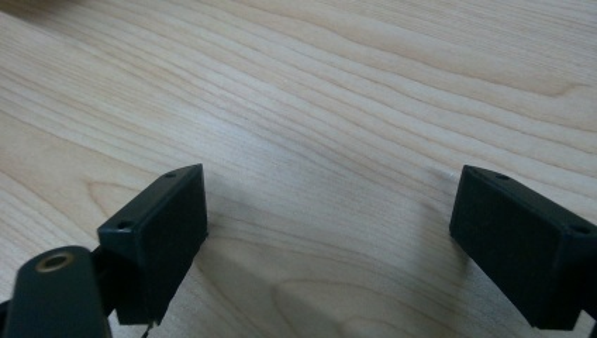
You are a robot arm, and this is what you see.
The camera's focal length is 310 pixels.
Question: What's the camera's distance to pixel [133, 92]? No need to be exact. Say it as you would aloud.
Answer: Five inches.

Question: What's the camera's distance to pixel [96, 137]? No need to be exact. Say it as you would aloud.
Answer: Five inches.

Question: What's the camera's distance to pixel [287, 159]? No need to be exact. Say it as you would aloud.
Answer: Four inches.

Question: What's the camera's distance to pixel [537, 178]? No need to be exact. Say it as you would aloud.
Answer: Four inches.

Question: What's the camera's distance to pixel [282, 100]? No need to be exact. Say it as you would aloud.
Answer: Five inches.

Question: What's the camera's distance to pixel [178, 123]? No need to be exact. Say it as you would aloud.
Answer: Five inches.

Question: how far between pixel [537, 178] and pixel [287, 159]
No need to be exact. Say it as you would aloud.
Answer: Four inches.

